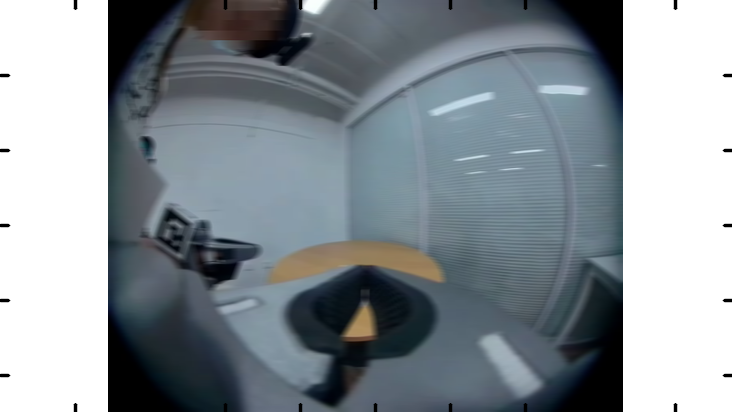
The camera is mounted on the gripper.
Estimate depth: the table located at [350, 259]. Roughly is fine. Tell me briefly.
Roughly 0.7 m.
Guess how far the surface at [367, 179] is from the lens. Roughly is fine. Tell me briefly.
1.5 m or so.
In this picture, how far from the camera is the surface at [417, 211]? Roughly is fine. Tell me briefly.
About 1.0 m from the camera.
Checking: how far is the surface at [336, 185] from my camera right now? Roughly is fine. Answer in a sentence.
That's 1.9 m.
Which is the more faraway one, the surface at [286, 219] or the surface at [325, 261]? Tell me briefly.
the surface at [286, 219]
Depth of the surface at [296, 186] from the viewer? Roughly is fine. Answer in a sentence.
The camera is 1.5 m from the surface at [296, 186].
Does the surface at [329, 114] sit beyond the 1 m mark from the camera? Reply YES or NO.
YES
